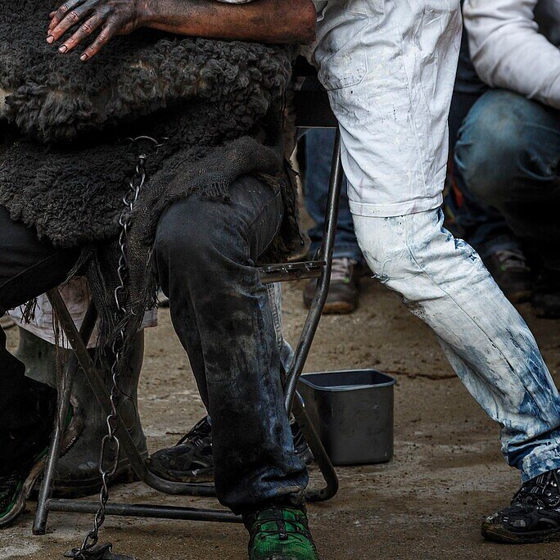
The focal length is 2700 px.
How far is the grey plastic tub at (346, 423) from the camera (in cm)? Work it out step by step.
Endpoints: (298, 390), (394, 390)
Physical size ≈ 25.1 cm
Apparent size = 394 - 298 = 96 px
Distance from the camera = focal length × physical size / apparent size = 2700 × 25.1 / 96 = 705.9 cm
